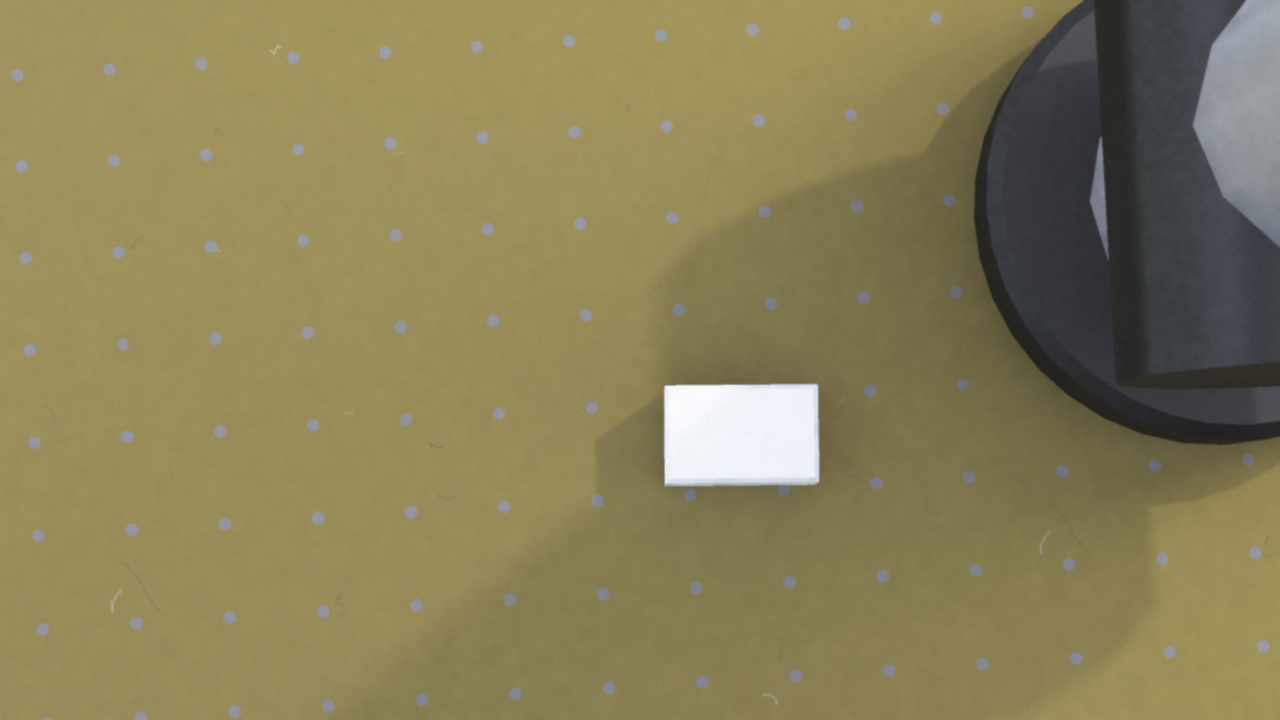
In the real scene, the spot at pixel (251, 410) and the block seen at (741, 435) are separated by 139mm, point to point.
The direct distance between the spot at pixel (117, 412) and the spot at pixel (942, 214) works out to 237mm.
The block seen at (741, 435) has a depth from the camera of 726mm.
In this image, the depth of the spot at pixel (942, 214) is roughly 757mm.
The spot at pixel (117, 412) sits 753mm from the camera.
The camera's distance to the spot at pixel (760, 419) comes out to 726mm.
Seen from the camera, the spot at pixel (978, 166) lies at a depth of 752mm.
